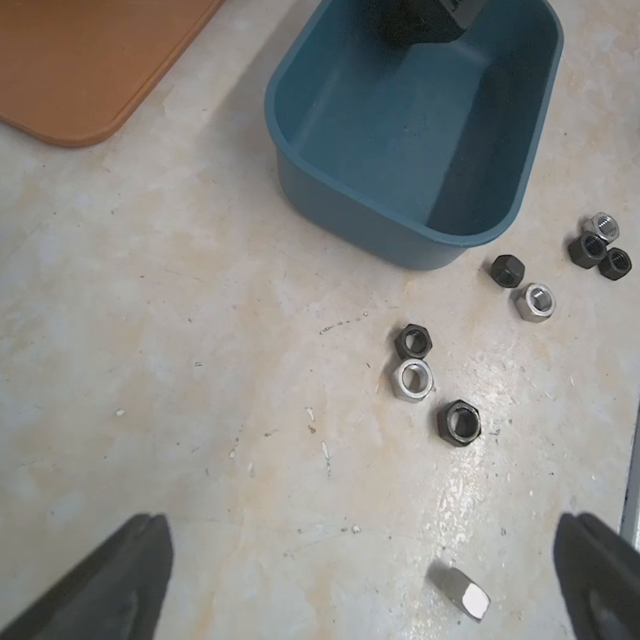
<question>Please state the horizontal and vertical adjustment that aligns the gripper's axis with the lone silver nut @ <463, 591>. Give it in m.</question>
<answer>0.061 m right, 0.151 m down</answer>
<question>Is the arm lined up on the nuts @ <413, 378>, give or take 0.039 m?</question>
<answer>no</answer>
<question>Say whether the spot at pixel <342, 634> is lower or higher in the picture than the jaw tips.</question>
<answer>lower</answer>
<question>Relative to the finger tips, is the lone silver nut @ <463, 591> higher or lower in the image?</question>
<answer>lower</answer>
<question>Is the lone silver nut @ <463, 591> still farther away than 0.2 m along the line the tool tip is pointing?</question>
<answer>no</answer>
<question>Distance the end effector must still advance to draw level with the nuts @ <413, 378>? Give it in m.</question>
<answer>0.150 m</answer>
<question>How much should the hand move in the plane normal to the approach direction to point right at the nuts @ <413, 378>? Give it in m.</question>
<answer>0.040 m right, 0.079 m down</answer>
